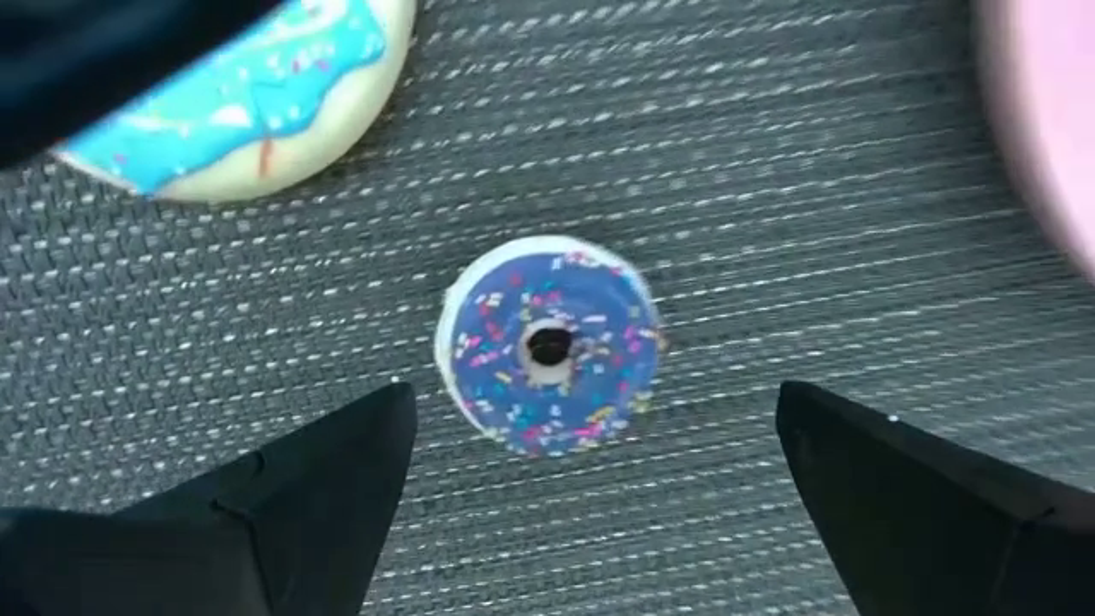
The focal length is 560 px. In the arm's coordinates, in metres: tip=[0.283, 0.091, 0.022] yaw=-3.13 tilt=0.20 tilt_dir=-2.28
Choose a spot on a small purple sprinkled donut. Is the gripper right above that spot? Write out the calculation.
Small purple sprinkled donut: pixel (548, 348)
Where the gripper would land: (591, 390)
Offset right in the image ≈ -0.010 m
Offset up in the image ≈ 0.010 m
Image right, in the arm's axes = (cos(yaw), sin(yaw)) = (cos(-3.13), sin(-3.13)) = (-1.000, -0.012)
Image up, in the arm's axes = (-sin(yaw), cos(yaw)) = (0.012, -1.000)
Move = offset right × image right + offset up × image up = -0.010 × (-1.000, -0.012) + 0.010 × (0.012, -1.000) = (0.010, -0.010) m
Target = tip + move = (0.283, 0.091) + (0.010, -0.010) = (0.293, 0.081) m
Length of the move = √(0.010² + (-0.010)²) = 0.014 m
Lined up (within 0.02 m)? 0.014 < 0.02, so yes
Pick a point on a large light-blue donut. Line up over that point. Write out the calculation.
Large light-blue donut: pixel (242, 86)
Where the gripper would land: (591, 390)
Offset right in the image ≈ -0.062 m
Offset up in the image ≈ 0.060 m
Image right, in the arm's axes = (cos(yaw), sin(yaw)) = (cos(-3.13), sin(-3.13)) = (-1.000, -0.012)
Image up, in the arm's axes = (-sin(yaw), cos(yaw)) = (0.012, -1.000)
Move = offset right × image right + offset up × image up = -0.062 × (-1.000, -0.012) + 0.060 × (0.012, -1.000) = (0.063, -0.059) m
Target = tip + move = (0.283, 0.091) + (0.063, -0.059) = (0.346, 0.032) m
Length of the move = √(0.063² + (-0.059)²) = 0.086 m
Lined up already (within 0.02 m)? 0.086 ≥ 0.02, so no
